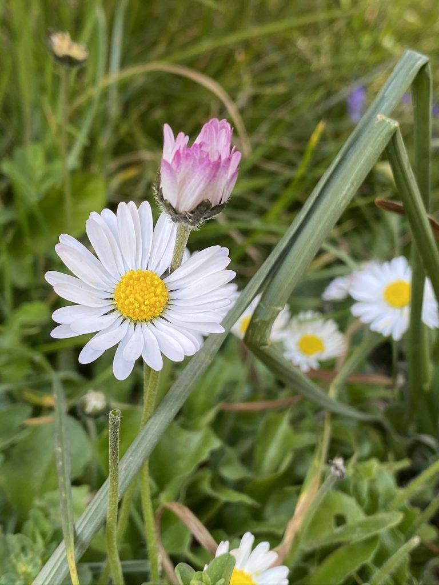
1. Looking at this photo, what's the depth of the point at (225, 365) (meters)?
Roughly 0.165 meters from the viewpoint.
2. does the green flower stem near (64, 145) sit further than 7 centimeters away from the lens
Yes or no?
yes
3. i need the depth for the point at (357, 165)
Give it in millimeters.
It's roughly 111 millimeters from the lens.
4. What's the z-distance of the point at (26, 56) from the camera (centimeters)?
Its depth is about 19.1 centimeters.
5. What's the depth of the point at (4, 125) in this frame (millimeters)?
Looks like 209 millimeters.
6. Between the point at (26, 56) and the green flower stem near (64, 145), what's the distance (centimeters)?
Best guess: 4.3 centimeters.
